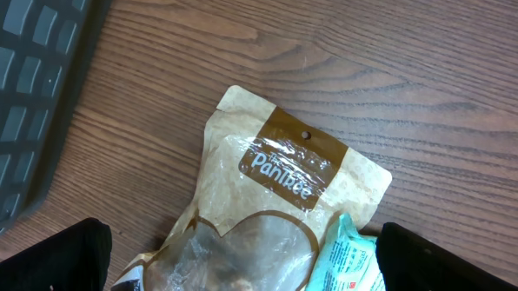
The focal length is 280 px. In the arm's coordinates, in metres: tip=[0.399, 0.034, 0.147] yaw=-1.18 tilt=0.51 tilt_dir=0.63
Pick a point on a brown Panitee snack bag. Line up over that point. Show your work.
Brown Panitee snack bag: at (285, 178)
Where the gripper would land: (260, 184)
Gap right in the picture ≈ 0.019 m
Gap up in the picture ≈ 0.005 m
Picture right, in the arm's axes = (cos(yaw), sin(yaw)) = (cos(-1.18), sin(-1.18)) = (0.381, -0.925)
Picture up, in the arm's axes = (-sin(yaw), cos(yaw)) = (0.925, 0.381)
Move = gap right × picture right + gap up × picture up = 0.019 × (0.381, -0.925) + 0.005 × (0.925, 0.381) = (0.012, -0.016) m
New position = tip + move = (0.399, 0.034) + (0.012, -0.016) = (0.411, 0.018) m
Length of the move = √(0.012² + (-0.016)²) = 0.02000 m
Lined up before the move (within 0.02 m)? 0.02000 ≥ 0.02, so no
